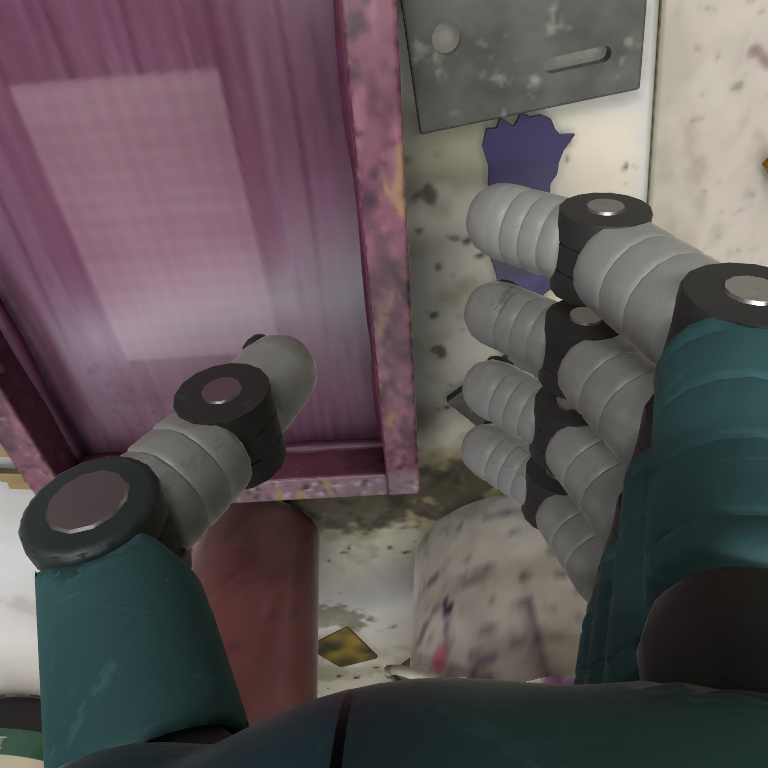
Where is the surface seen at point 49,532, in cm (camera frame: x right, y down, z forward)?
(-5.4, 2.4, 9.2)

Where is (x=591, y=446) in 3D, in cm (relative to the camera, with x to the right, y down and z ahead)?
(4.4, 1.3, 12.0)

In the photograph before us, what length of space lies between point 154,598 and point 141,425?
0.565 ft

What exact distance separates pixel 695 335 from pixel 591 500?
0.169ft

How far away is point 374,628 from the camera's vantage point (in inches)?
14.49

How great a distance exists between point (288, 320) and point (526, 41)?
0.12 m

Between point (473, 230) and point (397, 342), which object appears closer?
point (473, 230)

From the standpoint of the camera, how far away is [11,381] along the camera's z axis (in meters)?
0.21

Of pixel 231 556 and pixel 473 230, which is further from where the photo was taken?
pixel 231 556

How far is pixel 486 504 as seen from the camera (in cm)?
28.4

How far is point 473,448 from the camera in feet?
0.52

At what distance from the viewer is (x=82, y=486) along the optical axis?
0.10 metres

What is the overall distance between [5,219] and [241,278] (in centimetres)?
7.6

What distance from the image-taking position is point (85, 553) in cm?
8.9

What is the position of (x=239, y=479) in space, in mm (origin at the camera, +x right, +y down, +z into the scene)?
(-29, 19, 115)

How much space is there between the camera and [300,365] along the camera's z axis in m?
0.13

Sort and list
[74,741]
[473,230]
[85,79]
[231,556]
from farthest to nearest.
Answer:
1. [231,556]
2. [85,79]
3. [473,230]
4. [74,741]

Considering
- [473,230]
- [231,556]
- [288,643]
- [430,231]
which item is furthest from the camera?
[231,556]

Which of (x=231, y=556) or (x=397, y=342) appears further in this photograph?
(x=231, y=556)

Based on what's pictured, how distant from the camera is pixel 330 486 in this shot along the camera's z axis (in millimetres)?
235

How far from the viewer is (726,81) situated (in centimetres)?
17.1

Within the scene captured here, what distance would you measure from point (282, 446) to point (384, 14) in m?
0.10

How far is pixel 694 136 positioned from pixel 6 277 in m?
0.23
